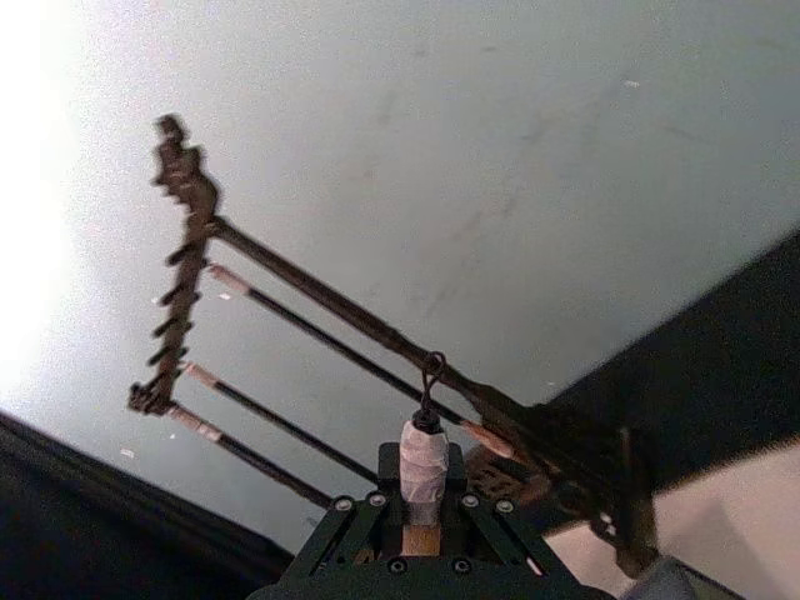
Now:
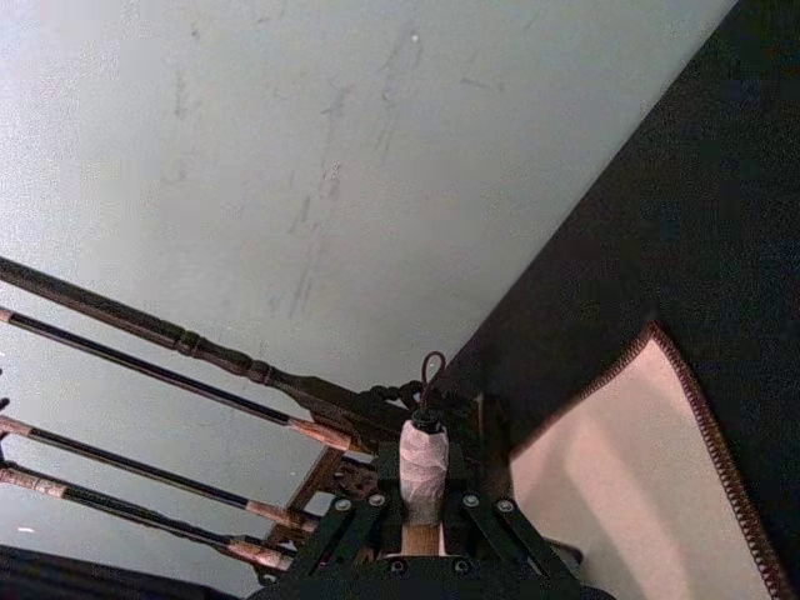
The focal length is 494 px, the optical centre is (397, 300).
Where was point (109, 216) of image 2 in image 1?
[289, 200]
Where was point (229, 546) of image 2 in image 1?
hidden
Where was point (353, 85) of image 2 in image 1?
[556, 118]
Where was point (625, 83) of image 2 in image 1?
out of view
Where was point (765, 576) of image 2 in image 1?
out of view
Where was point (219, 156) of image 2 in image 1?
[408, 163]
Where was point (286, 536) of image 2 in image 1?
hidden
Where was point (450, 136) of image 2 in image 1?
[638, 177]
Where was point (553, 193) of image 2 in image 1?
[727, 244]
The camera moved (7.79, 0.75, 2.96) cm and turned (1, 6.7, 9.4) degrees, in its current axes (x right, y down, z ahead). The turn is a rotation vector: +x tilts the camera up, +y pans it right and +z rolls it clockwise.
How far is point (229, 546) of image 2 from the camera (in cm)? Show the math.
Same point in image 1: hidden, so can't triangulate
Depth: about 40.5 cm
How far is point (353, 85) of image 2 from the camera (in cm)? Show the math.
Same point in image 1: (556, 118)
Lens distortion: small
Corrected for the turn = (556, 118) rotated by (-1, -6.7, -9.4) degrees = (464, 114)
Shift in x = 464 - 353 = 111 px
Pixels from centre = 464 - 397 = 67 px
Depth = (focal length * move right - pixels from centre * move ahead) / shift = (494 * 7.79 - 67 * 2.96) / 111 = (3848.26 - 198.32) / 111 = 3649.94 / 111 = 32.9 cm
